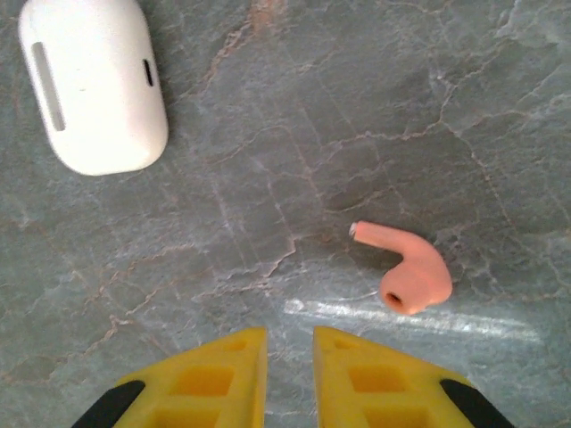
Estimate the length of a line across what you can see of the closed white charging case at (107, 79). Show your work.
Physical span: about 4.2 cm
Edge pixels: (36, 95), (156, 69)
Span in pixels = sqrt((156 - 36)^2 + (95 - 69)^2) = 123 px
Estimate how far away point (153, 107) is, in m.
0.111
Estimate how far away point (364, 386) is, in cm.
7.2
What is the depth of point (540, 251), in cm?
9.1
